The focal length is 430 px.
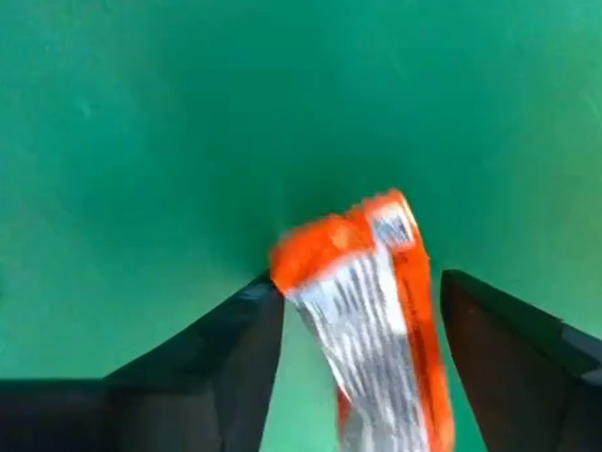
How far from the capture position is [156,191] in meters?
0.104

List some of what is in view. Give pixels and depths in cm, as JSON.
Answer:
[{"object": "orange candy packet", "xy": [366, 314], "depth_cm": 9.2}]

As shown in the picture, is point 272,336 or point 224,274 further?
point 224,274

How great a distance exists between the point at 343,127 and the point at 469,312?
5.1 centimetres

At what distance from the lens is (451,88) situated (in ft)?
0.323

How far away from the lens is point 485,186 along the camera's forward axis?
0.108 metres

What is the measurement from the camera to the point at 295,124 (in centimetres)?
10.0

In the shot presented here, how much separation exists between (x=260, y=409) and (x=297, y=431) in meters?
0.062

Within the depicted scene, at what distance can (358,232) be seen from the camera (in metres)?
0.088

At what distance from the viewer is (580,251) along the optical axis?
11.6 centimetres

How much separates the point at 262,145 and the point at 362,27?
1.37 inches

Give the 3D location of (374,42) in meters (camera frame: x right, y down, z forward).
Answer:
(0.017, -0.041, 0.094)

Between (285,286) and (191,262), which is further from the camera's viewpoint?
(191,262)

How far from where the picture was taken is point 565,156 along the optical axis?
10.6 centimetres

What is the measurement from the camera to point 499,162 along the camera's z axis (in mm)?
106

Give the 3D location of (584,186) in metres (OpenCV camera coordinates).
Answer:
(0.076, -0.011, 0.109)
